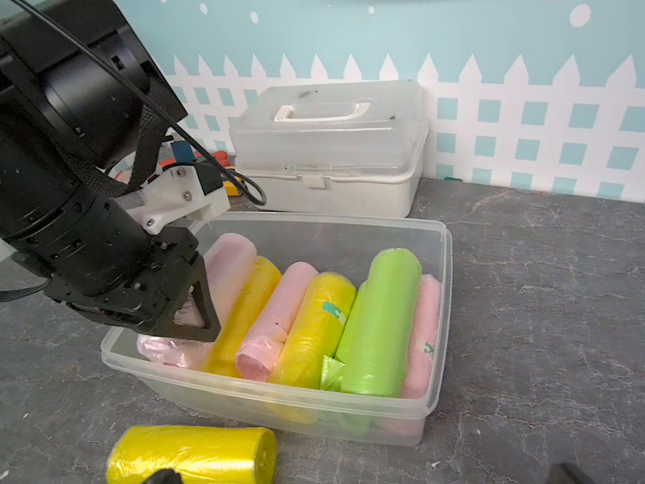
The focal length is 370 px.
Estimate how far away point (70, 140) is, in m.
0.201
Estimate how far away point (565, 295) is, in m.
0.422
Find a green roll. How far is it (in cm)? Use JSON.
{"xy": [375, 370], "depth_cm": 28.9}
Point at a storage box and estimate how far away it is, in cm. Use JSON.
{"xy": [338, 243], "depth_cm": 43.9}
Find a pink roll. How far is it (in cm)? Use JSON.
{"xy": [268, 333], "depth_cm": 36.2}
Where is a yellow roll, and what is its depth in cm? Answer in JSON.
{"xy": [223, 460], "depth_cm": 29.9}
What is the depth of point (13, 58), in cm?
18.1
